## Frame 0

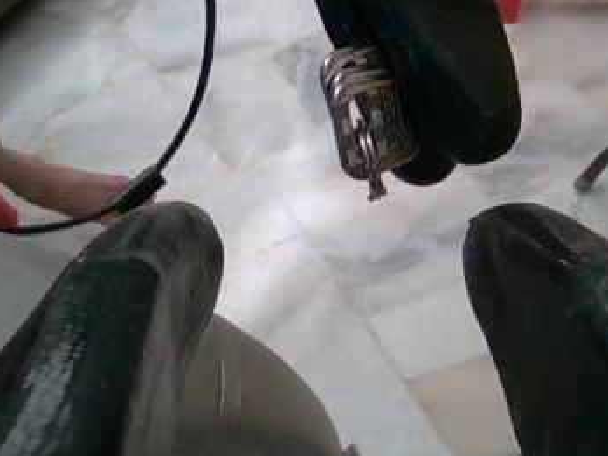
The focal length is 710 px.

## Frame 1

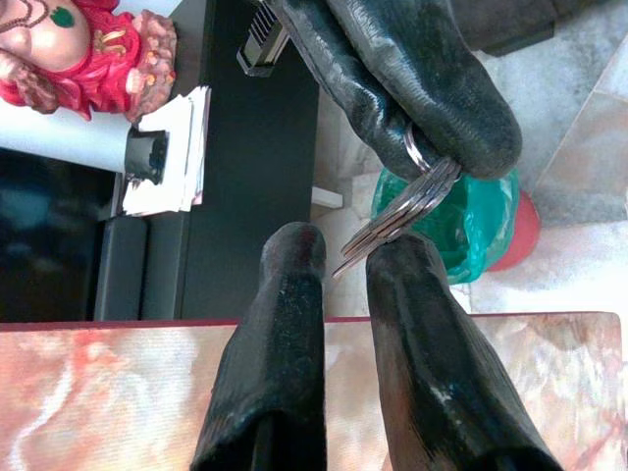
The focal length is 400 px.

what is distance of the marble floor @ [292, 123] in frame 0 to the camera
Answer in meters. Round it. 1.26 m
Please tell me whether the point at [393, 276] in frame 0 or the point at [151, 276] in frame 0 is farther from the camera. The point at [393, 276] in frame 0
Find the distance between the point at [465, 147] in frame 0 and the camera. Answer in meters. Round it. 0.13 m
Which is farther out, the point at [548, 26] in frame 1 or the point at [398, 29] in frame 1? The point at [548, 26] in frame 1
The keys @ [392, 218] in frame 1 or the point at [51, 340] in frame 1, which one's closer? The keys @ [392, 218] in frame 1
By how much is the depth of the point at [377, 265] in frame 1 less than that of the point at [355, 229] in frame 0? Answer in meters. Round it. 1.00 m
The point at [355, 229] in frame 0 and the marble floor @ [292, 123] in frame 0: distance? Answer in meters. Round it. 0.28 m
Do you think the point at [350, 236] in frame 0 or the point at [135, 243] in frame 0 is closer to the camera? The point at [135, 243] in frame 0
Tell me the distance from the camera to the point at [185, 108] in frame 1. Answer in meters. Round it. 0.74 m
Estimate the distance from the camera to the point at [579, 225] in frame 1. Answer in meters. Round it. 0.76 m
